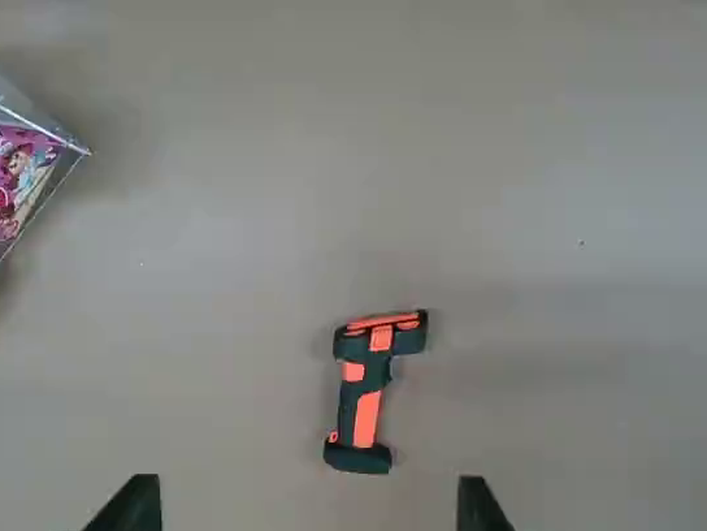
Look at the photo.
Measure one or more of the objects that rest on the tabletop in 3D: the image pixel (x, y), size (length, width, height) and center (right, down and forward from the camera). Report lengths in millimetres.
- orange and black drill: [365, 348]; [190, 94, 61]; [18, 139, 554] mm

